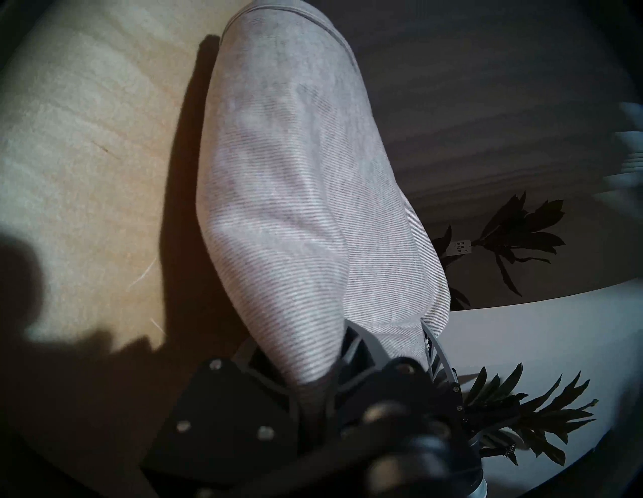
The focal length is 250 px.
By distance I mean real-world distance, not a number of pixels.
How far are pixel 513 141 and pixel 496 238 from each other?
1.585ft

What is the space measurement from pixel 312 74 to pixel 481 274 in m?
1.418

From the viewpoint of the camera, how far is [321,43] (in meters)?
0.114

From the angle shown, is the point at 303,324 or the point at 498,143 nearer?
the point at 303,324

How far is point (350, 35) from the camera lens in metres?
0.624

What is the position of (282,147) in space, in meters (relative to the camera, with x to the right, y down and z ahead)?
(-0.012, -0.037, 0.089)

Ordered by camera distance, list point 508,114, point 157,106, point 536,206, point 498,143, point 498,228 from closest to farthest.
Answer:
point 157,106 → point 508,114 → point 498,143 → point 498,228 → point 536,206

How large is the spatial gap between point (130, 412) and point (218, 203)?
3.18 inches

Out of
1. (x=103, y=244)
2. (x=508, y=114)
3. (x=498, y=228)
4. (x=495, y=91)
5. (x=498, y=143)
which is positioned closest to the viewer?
(x=103, y=244)

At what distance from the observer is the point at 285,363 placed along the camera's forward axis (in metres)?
0.076

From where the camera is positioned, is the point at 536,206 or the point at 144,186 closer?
the point at 144,186

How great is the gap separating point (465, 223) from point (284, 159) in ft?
4.966

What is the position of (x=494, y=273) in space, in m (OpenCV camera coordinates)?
(0.930, 0.138, 1.183)

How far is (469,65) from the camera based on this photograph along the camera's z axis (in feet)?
2.148

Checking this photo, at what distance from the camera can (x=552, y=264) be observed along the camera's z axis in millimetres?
1060

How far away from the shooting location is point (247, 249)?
3.14 inches

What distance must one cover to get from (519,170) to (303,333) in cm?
143.8

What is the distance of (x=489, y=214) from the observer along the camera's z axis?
4.294ft

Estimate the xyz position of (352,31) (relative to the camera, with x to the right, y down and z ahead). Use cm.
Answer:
(10.2, -61.8, 61.1)

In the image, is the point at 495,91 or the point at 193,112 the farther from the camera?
the point at 495,91

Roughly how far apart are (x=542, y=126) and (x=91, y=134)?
4.336ft

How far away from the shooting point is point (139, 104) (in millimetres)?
90

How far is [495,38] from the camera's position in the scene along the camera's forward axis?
55.2 centimetres
